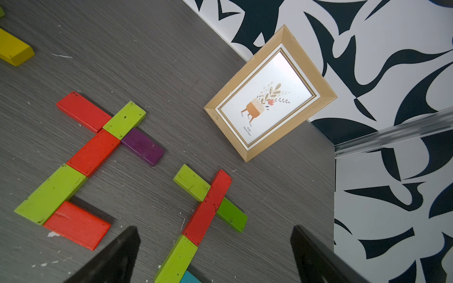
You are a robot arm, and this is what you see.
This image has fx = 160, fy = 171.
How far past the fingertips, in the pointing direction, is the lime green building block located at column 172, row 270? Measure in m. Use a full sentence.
The axial distance from the jaws to the lime green building block located at column 172, row 270 is 0.056 m.
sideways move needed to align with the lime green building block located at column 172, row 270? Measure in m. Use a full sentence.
To line the gripper up with the lime green building block located at column 172, row 270, it needs to move 0.062 m left.
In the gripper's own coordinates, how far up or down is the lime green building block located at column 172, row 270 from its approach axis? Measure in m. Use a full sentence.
In the gripper's frame, the lime green building block located at column 172, row 270 sits relative to its pointing line, up or down, at 0.150 m down.
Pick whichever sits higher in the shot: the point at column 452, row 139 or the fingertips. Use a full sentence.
The point at column 452, row 139 is higher in the shot.
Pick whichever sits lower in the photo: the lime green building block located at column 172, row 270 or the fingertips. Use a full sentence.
The lime green building block located at column 172, row 270 is lower in the photo.
